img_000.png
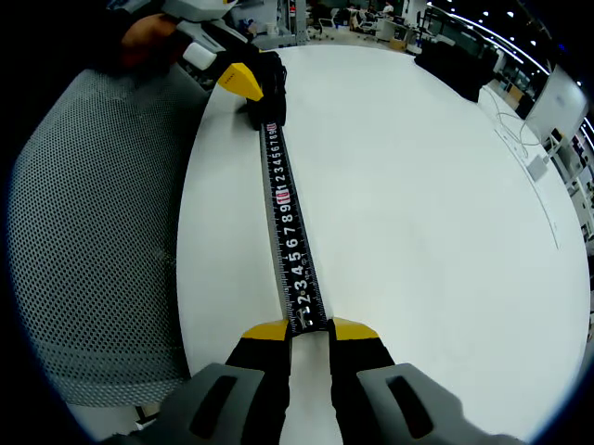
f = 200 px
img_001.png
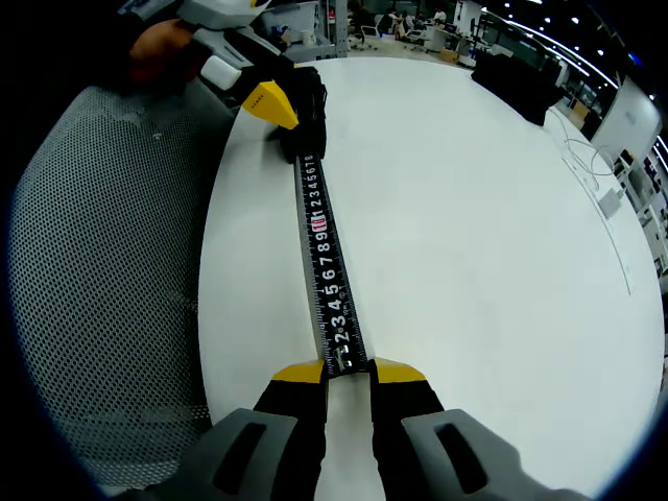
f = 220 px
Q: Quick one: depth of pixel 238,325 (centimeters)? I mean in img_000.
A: 12.6 cm.
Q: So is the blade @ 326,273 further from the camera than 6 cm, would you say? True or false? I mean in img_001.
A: True.
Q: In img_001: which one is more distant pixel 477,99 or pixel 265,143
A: Pixel 477,99.
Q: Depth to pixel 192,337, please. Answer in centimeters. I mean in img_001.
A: 14.4 cm.
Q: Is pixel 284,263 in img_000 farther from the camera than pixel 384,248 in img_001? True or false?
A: False.
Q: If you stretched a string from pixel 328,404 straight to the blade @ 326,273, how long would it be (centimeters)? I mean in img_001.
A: 8.5 cm.
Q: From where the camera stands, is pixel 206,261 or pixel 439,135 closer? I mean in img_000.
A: Pixel 206,261.
